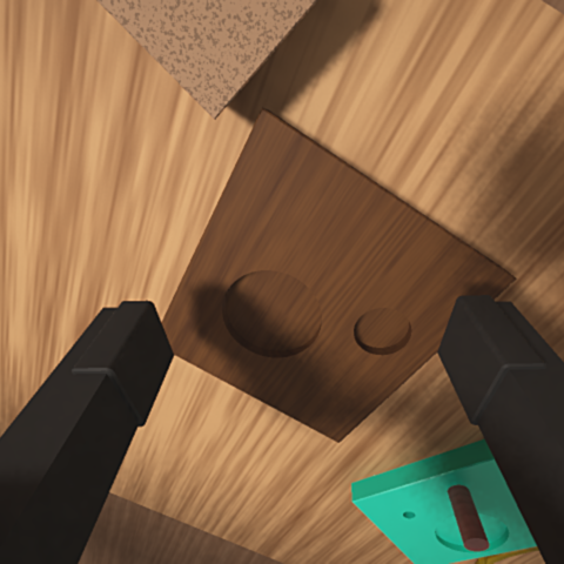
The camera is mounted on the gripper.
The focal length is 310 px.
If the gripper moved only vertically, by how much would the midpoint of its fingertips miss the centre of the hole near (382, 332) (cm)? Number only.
3

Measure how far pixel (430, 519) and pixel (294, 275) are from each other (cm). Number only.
16

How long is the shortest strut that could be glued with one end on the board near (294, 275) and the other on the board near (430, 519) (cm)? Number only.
4

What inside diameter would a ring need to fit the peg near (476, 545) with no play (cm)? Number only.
1

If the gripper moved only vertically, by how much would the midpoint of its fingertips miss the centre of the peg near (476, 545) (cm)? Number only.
13

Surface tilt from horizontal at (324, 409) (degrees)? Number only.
0

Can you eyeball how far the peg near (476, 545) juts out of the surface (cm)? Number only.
2

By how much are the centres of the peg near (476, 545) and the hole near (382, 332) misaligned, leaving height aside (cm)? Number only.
11

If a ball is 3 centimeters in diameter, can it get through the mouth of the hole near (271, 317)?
yes

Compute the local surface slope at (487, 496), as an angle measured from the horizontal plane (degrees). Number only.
0

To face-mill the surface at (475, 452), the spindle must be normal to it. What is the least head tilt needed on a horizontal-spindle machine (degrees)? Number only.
0

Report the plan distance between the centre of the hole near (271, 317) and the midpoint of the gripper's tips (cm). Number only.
2

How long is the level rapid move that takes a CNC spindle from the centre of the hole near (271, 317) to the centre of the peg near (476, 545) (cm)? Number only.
13

